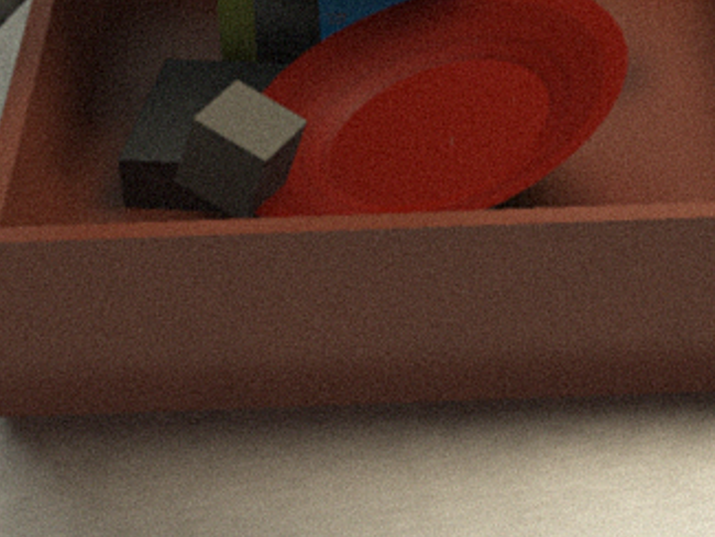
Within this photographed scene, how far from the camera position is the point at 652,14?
1.072 m

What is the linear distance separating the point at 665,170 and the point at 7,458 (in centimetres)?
29.4

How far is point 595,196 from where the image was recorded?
3.129 ft

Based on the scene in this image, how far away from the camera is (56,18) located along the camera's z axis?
96.3 cm

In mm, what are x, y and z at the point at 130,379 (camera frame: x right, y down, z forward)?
(-80, 39, 853)

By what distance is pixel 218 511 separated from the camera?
0.815m

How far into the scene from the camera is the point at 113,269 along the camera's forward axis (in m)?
0.826

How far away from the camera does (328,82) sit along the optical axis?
0.962 metres

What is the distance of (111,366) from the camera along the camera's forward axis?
85.0 centimetres

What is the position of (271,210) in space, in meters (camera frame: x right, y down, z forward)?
(-0.032, -0.022, 0.898)

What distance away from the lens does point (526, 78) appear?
3.055ft

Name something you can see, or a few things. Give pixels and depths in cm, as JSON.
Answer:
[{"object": "cube", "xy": [240, 150], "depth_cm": 87.6}]
